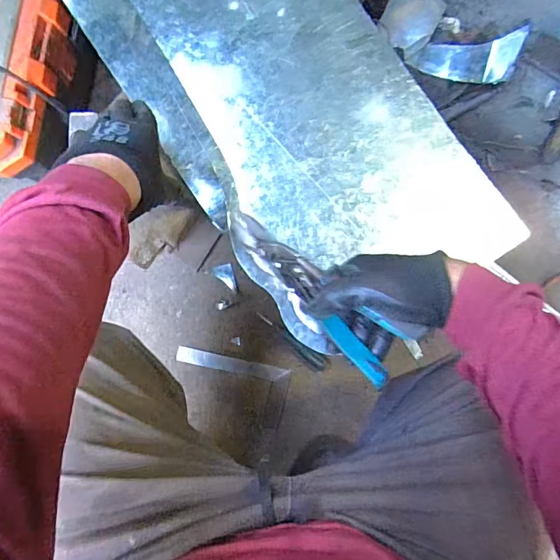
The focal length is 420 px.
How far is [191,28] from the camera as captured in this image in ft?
1.674

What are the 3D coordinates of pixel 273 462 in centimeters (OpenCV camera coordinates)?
(-1.3, 33.7, 77.4)

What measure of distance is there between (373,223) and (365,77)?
0.181m

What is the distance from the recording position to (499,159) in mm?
816

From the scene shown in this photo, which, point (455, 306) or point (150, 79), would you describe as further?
point (150, 79)

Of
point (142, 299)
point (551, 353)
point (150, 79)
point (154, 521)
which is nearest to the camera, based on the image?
point (551, 353)

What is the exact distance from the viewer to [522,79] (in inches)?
32.38

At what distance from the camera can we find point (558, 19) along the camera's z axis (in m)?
0.821

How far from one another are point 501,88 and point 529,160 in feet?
0.496

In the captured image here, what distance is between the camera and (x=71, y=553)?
35.8cm

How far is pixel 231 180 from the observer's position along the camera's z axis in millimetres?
500

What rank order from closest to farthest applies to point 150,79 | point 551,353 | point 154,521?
1. point 551,353
2. point 154,521
3. point 150,79

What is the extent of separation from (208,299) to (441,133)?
47.2 centimetres

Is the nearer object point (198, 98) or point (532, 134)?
point (198, 98)

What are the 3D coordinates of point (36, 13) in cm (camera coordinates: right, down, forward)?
(-35.0, -38.4, 60.4)

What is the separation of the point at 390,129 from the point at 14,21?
0.553m

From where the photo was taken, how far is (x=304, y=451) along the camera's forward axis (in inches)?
30.49

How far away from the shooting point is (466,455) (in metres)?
0.423

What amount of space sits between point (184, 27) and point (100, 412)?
1.477 feet

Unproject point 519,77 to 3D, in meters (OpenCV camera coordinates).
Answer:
(0.468, -0.396, 0.821)

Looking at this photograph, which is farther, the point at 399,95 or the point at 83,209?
the point at 399,95

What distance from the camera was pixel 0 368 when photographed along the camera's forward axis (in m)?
0.221

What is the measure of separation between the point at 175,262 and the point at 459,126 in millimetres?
607
